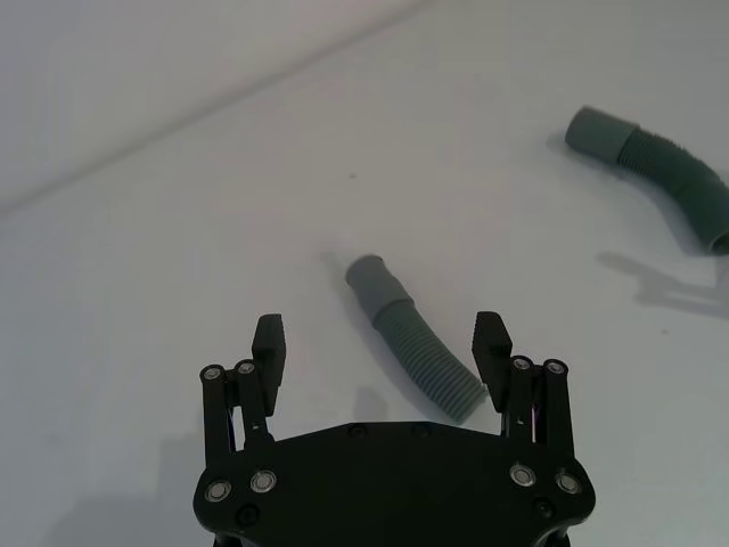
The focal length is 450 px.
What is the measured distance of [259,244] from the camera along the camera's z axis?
349 mm

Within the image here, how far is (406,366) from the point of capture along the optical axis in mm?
248

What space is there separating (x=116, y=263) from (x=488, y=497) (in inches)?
13.96

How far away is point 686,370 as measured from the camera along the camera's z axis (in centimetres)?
24.2

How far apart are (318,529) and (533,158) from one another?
0.339m

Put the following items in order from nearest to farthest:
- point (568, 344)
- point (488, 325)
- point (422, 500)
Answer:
point (422, 500) < point (488, 325) < point (568, 344)

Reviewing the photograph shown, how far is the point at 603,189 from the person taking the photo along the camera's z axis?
32.6cm

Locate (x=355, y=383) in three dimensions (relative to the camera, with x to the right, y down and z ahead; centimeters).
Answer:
(-0.5, 6.7, 28.0)

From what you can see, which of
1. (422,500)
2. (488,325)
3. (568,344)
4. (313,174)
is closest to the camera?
(422,500)

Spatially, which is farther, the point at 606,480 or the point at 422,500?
the point at 606,480

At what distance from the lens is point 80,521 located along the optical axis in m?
0.252

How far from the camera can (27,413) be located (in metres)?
0.301

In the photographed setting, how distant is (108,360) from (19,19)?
24.2 cm

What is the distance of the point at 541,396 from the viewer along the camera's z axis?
0.454 feet

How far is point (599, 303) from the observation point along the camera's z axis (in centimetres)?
27.8

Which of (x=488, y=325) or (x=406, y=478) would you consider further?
(x=488, y=325)

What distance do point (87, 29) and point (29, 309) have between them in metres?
0.219

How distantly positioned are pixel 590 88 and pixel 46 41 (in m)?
0.442

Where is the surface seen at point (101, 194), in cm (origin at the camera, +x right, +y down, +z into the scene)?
(-23.5, -7.3, 39.9)

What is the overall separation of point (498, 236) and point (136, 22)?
325 millimetres

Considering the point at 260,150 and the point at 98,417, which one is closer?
the point at 98,417

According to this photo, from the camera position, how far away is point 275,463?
103 millimetres

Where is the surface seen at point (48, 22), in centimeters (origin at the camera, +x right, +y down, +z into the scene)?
(-22.3, -18.0, 31.5)
